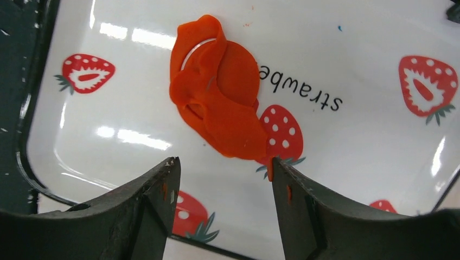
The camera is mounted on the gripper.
Lateral alignment with the tray at (x=349, y=56): which direction should the gripper move?
(A) right
(B) left
A
Along the gripper's pointing axis, does a displacement of 1.6 inches bring the fingertips beyond the plane level with the tray at (x=349, y=56)?
(A) No
(B) Yes
A
Which way, left or right, should the tray at (x=349, y=56) be dragged across the image to reach the orange-red dough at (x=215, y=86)?
(A) left
(B) right
A
